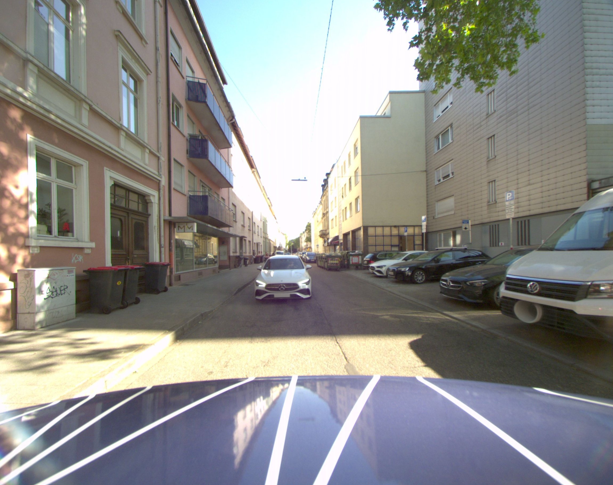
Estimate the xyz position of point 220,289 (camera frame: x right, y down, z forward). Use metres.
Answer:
(-3.65, 1.97, 9.94)

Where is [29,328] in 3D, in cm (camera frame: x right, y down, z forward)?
(-488, 152, 396)

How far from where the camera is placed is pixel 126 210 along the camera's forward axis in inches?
339

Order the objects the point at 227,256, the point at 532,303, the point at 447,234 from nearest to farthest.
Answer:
the point at 532,303 → the point at 227,256 → the point at 447,234

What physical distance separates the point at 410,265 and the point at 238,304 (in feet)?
26.0

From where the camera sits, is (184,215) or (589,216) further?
(184,215)

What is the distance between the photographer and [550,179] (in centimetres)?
1232

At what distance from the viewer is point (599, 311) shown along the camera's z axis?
3309 millimetres

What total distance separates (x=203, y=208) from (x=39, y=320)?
797 centimetres

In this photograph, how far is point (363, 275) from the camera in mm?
15897

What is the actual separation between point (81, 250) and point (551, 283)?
9.10 metres

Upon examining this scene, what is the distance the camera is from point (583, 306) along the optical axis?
3281 mm

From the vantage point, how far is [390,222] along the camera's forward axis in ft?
74.5

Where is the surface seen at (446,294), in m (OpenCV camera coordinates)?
(3.85, 1.44, 6.83)

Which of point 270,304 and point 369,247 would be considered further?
point 369,247

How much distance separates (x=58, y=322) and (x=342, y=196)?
2885cm

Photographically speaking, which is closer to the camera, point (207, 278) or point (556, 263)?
point (556, 263)

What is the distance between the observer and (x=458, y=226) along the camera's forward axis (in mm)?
18767

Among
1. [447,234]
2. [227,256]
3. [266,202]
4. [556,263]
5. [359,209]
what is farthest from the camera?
[266,202]

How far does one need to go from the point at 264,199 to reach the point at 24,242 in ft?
136

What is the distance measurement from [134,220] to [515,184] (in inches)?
730

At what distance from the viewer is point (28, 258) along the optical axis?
4346 mm

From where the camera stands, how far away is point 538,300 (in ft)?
12.6
